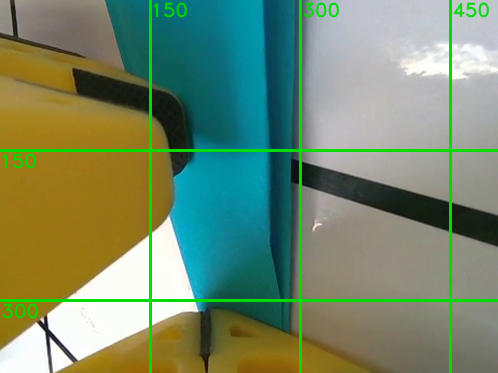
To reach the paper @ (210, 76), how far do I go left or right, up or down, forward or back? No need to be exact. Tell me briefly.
Shift 0 millimetres right, 55 millimetres up and 8 millimetres forward.
